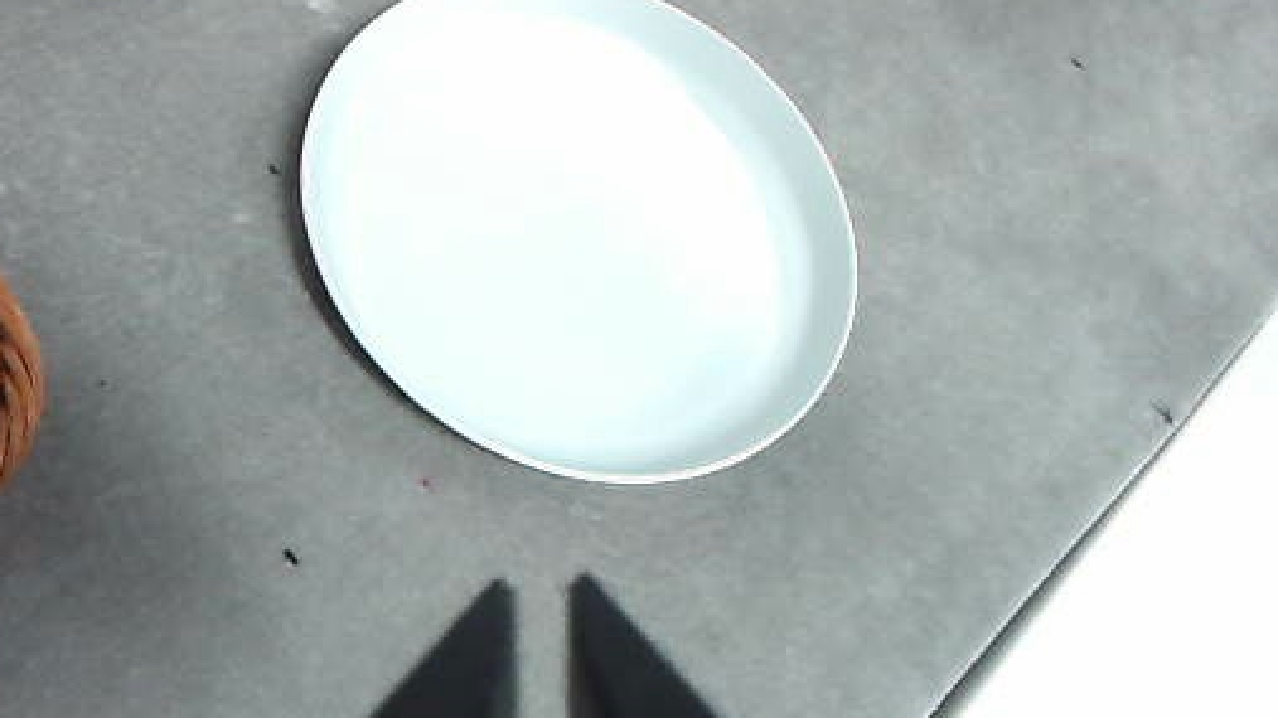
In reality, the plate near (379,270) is 18.7 cm wide.
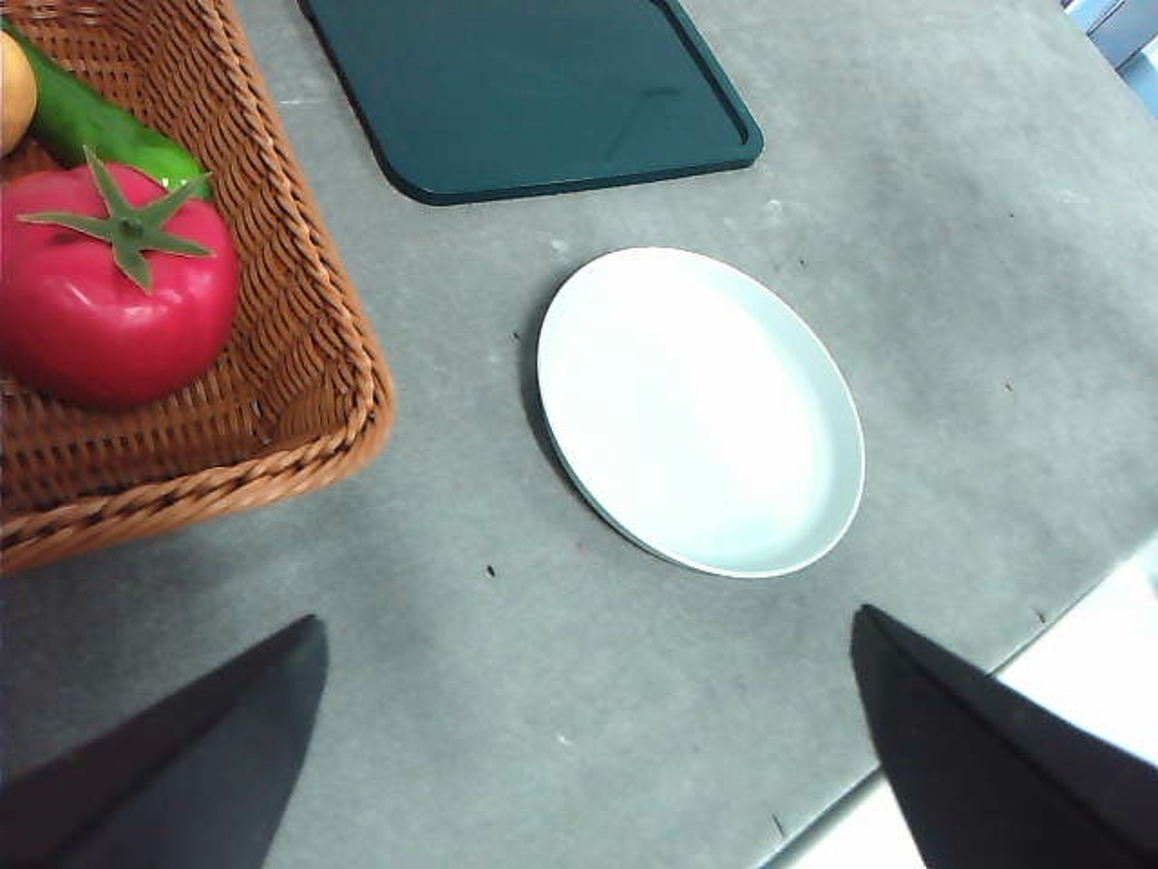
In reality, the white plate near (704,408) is 18.7 cm wide.
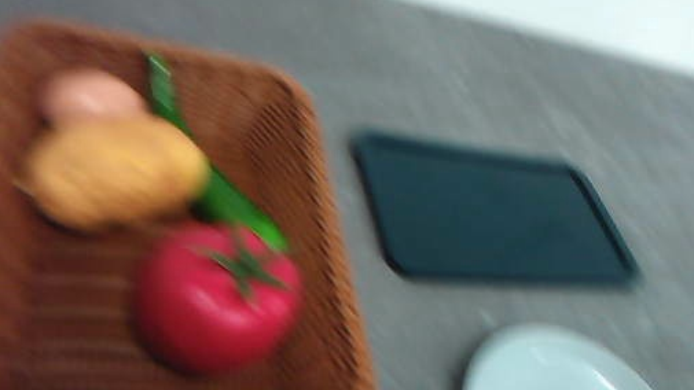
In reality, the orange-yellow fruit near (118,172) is 6.2 cm wide.
